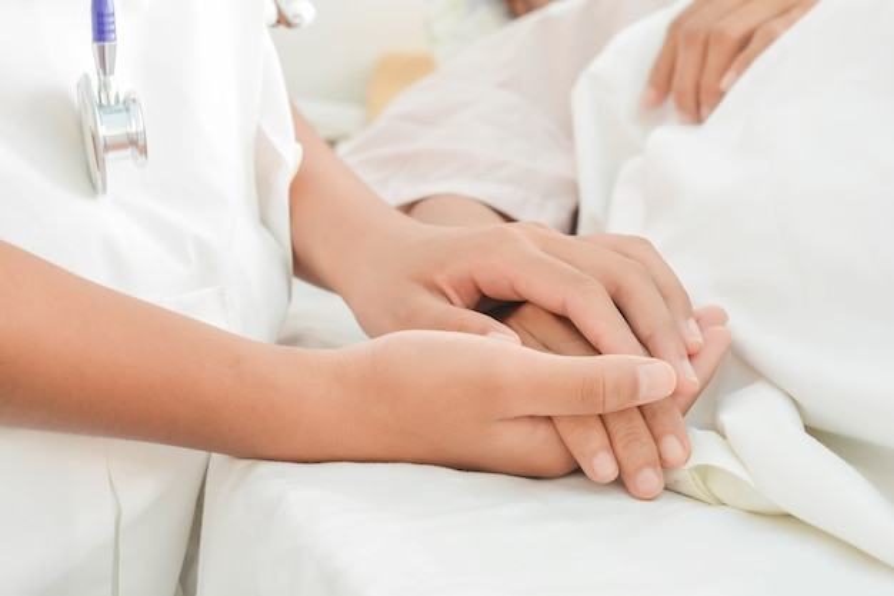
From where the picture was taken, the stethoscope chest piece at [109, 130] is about 24.5 in away.
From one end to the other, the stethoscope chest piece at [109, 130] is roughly 1.7 in.
